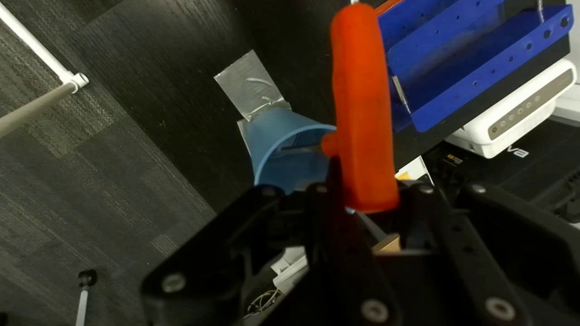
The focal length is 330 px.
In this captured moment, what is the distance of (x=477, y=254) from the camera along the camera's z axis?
0.083m

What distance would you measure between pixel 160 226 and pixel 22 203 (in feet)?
1.420

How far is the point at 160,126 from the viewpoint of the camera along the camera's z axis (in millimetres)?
308

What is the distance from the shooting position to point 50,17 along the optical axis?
34.43 inches

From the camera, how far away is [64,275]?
121.0 cm

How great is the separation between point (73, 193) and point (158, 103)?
3.395 ft

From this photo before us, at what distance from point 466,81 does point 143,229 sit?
3.951ft

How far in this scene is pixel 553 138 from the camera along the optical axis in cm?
106.0

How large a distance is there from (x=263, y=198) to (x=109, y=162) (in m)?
1.166

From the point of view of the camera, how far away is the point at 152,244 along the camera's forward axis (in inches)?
49.89

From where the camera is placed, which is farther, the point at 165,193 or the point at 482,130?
the point at 165,193

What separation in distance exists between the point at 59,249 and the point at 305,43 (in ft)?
4.126

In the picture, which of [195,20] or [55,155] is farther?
[55,155]

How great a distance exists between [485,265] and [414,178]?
1.038m

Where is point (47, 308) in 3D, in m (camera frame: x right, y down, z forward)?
(-0.902, 0.532, 1.232)

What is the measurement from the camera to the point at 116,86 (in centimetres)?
28.4

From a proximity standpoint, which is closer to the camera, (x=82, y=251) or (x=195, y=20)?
(x=195, y=20)

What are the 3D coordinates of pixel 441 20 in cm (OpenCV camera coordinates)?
(13.9, -13.4, 30.8)

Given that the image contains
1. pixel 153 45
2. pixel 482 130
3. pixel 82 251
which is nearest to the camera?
pixel 153 45

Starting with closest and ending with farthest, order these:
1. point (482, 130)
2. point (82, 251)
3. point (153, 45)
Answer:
point (153, 45) < point (482, 130) < point (82, 251)

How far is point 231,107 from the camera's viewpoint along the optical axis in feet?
1.062

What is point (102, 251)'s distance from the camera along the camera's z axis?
1219mm

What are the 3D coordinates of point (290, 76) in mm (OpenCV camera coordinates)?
(-1, -88, 330)
